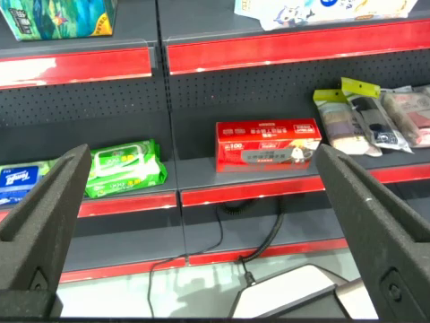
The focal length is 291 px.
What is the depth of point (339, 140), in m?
0.678
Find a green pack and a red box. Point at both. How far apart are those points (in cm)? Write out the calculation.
Green pack: at (125, 166), depth ≈ 60.7 cm
Red box: at (268, 142), depth ≈ 59.3 cm
Offset across the image ≈ 29.9 cm
Depth offset = 60.7 − 59.3 = 1.4 cm
Distance = √(offset across the image² + depth offset²) = √(29.9² + 1.4²) = 29.9 cm
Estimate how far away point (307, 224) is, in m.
0.923
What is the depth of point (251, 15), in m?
0.387
